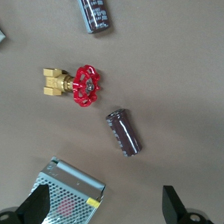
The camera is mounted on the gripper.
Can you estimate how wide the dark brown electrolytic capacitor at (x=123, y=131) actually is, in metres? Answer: 0.026 metres.
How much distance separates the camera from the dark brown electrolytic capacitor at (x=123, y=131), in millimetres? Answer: 264 millimetres.
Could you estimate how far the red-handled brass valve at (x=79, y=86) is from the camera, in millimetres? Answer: 225 millimetres.
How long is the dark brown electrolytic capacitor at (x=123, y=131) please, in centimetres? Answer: 6.5 centimetres.
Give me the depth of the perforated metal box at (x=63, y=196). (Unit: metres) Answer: 0.289 metres.
